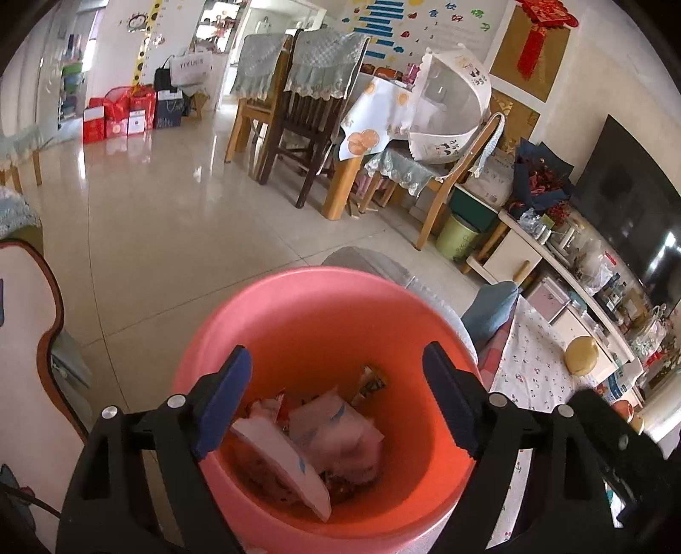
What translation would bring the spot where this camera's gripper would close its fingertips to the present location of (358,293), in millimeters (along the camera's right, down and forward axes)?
(20, -21, 107)

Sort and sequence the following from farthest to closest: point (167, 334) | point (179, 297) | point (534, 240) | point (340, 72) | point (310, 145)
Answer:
point (310, 145), point (534, 240), point (340, 72), point (179, 297), point (167, 334)

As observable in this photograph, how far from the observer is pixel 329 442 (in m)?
0.26

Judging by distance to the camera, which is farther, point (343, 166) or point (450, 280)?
point (450, 280)

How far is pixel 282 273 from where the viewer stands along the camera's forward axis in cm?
20.1

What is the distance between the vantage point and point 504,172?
1.20 metres

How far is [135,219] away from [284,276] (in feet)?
3.91

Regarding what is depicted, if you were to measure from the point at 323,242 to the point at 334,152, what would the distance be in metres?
0.46

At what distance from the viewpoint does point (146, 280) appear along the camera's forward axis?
0.74 metres

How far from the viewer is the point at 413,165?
1.23 meters

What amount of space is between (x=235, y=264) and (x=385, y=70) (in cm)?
145.3

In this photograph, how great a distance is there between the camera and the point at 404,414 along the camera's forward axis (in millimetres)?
245

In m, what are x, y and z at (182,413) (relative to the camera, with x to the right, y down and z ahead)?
(-0.047, 0.041, 0.062)

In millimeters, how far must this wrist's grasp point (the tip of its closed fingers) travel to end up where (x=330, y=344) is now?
141

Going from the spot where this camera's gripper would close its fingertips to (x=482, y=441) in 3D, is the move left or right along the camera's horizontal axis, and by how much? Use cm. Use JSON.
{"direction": "right", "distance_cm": 4.3}

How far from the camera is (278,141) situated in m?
1.28

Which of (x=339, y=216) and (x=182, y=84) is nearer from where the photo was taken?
(x=339, y=216)

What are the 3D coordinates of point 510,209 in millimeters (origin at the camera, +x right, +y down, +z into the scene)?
(973, -387, 1184)

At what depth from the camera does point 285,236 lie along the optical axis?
45.70 inches

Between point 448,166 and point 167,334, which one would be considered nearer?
point 167,334

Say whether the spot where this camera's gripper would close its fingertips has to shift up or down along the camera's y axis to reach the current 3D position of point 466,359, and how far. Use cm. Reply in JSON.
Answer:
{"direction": "down", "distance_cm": 3.4}

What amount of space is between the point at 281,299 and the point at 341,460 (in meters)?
0.20

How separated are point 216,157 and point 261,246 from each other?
43.47 inches

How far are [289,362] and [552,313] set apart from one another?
1.47m

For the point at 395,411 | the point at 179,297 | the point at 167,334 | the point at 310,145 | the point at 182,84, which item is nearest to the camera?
the point at 395,411

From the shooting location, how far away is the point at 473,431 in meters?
0.06

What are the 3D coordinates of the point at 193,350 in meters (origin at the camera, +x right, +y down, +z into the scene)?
(-0.084, 0.042, 0.133)
